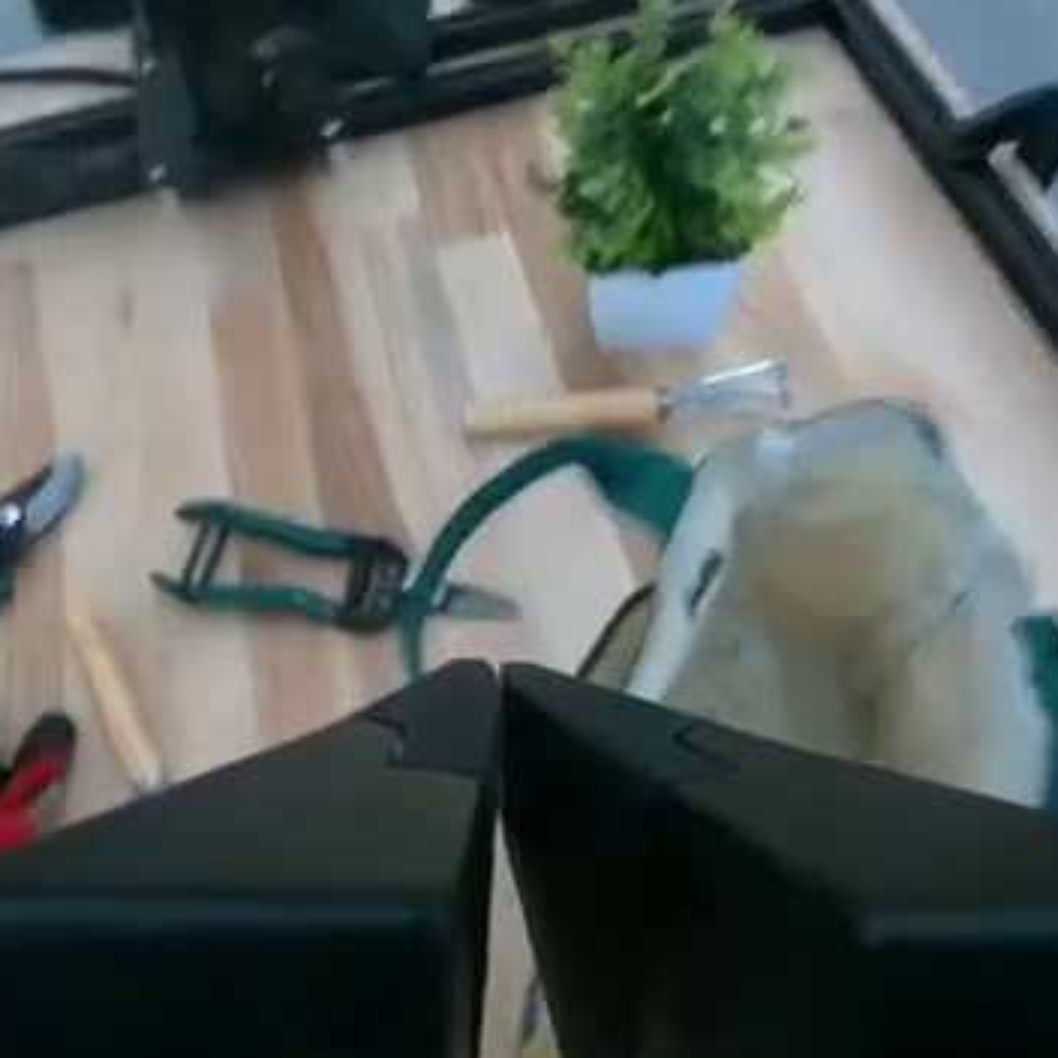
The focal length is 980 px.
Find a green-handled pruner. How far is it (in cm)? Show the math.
Pixel: (365, 611)
Edges: (272, 613), (293, 522)
Apparent span = sqrt((293 - 272)**2 + (613 - 522)**2) = 93 px
Real span ~ 4.5 cm
Distance = focal length * real span / apparent span = 980 * 4.5 / 93 = 47.4 cm
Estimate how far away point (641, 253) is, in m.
0.41
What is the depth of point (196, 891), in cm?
3.9
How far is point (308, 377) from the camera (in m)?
0.52
